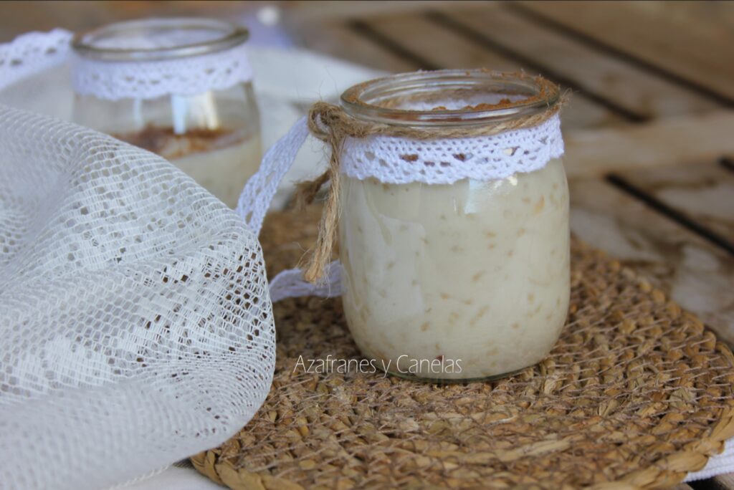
how far between the jar rim at (445, 85) and the second glass jar at (174, 117)
Tell me briefly.
Answer:
Roughly 0.116 m in a straight line.
camera to the second glass jar at (174, 117) distance pls
Tell me briefly.
Answer:
About 0.479 m.
Quick one: depth of the dessert in glass jar at (454, 233)? Tell me briefly.
Answer:
I'd estimate 0.367 m.
By how much does the camera's distance to the point at (109, 109) exceed its distance to the point at (467, 251)? Tell me briefly.
Answer:
I'd say 0.109 m.
